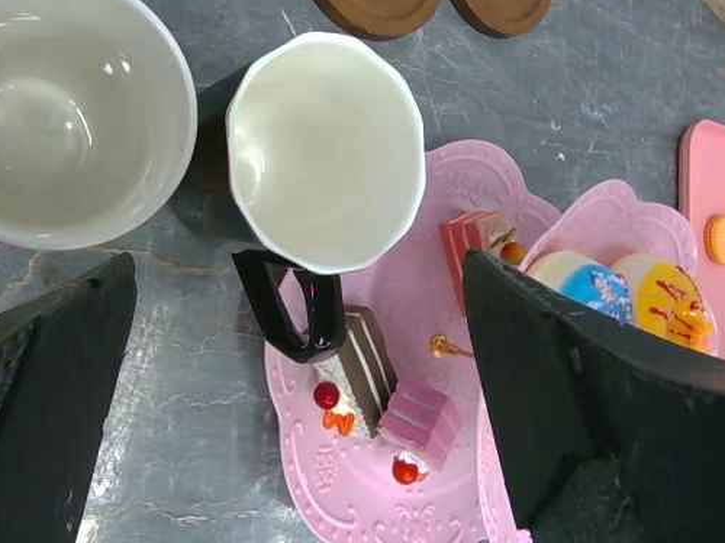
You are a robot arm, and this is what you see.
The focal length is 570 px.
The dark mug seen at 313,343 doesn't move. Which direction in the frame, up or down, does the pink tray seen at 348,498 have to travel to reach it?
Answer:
Up.
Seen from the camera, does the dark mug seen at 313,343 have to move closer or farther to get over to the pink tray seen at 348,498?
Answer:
Farther.
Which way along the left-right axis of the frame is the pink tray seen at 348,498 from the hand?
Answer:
Right.
